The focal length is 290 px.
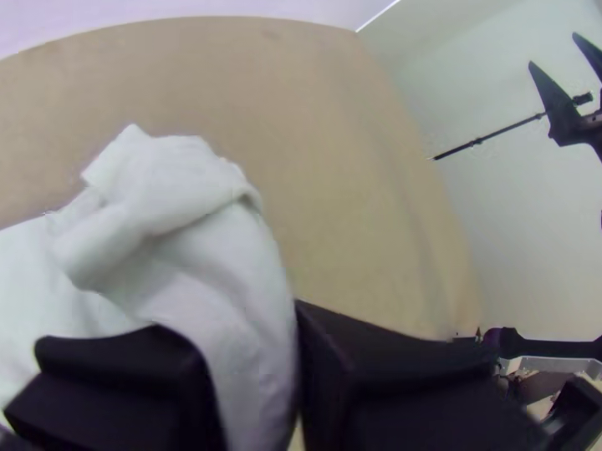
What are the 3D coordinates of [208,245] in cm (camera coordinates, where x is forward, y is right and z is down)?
(8.2, -2.7, 0.6)

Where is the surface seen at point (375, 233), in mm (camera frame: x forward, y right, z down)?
(383, 102, 10)

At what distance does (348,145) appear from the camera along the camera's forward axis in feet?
1.29

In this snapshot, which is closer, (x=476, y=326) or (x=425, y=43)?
(x=476, y=326)

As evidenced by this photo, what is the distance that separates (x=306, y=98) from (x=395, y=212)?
0.21 metres

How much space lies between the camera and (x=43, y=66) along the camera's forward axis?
16.0cm

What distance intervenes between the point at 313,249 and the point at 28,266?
26.7cm

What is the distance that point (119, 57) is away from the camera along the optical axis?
21.4 centimetres

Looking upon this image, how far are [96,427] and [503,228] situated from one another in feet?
5.73

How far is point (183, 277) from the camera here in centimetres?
7.9

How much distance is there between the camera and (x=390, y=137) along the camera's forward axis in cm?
47.9

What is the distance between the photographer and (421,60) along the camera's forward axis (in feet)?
4.60

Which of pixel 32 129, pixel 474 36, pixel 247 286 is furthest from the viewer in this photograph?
pixel 474 36

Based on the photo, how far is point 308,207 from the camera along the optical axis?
317 mm

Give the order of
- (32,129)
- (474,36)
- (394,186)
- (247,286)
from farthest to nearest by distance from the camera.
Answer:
1. (474,36)
2. (394,186)
3. (32,129)
4. (247,286)

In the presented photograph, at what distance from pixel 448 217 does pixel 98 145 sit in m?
0.62

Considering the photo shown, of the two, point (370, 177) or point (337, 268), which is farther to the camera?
point (370, 177)

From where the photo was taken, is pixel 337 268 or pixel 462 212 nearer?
pixel 337 268

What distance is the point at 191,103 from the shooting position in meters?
0.26

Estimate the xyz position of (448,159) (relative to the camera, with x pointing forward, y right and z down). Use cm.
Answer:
(145.2, 84.1, -36.7)

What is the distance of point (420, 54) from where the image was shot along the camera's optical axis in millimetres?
1391

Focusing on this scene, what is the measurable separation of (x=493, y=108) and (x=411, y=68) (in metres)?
0.54

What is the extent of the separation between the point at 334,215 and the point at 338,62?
298mm
